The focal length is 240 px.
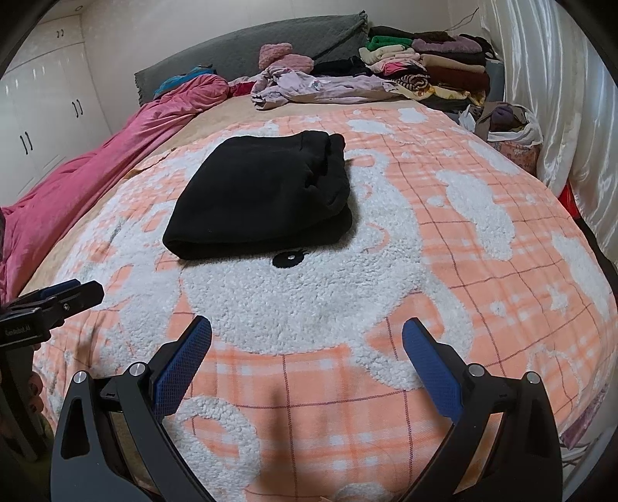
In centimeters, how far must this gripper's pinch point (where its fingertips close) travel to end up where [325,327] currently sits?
4.8

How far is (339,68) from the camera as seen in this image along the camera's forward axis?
1.36 metres

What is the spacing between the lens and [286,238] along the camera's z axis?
0.23 m

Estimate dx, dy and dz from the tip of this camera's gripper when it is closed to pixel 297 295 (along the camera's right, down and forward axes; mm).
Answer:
(-9, -2, 62)

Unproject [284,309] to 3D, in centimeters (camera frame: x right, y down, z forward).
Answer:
(-1.9, 4.4, 18.5)

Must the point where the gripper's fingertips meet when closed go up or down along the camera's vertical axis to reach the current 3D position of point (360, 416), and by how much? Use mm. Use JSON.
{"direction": "down", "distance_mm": 71}

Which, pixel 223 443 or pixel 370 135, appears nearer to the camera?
pixel 223 443

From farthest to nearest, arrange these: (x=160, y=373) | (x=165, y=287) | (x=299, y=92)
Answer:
(x=299, y=92) > (x=165, y=287) > (x=160, y=373)

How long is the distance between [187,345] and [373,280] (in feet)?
0.49

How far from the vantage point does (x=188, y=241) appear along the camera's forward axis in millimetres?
220

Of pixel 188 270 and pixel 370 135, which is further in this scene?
pixel 370 135

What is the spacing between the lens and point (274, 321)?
18.0 cm

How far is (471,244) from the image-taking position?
0.651ft

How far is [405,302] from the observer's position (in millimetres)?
172

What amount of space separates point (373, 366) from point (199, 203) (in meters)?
0.23

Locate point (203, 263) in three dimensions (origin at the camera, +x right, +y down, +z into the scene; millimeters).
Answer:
(-111, 10, 236)

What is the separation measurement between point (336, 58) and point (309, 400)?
6.911ft

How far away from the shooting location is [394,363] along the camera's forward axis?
0.475ft

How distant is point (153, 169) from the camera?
528 millimetres

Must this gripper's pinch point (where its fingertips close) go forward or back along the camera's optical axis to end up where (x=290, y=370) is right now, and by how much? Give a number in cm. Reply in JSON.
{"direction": "forward", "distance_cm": 2.4}

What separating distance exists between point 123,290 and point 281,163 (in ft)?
0.79

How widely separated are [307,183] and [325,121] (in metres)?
0.44

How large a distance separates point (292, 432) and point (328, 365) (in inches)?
2.18

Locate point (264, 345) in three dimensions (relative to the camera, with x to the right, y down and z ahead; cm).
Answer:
(-3.3, 7.0, 16.8)

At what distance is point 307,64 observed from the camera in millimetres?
1256

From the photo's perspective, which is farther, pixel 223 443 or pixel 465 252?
pixel 465 252

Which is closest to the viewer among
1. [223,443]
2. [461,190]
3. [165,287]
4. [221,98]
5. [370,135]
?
[223,443]
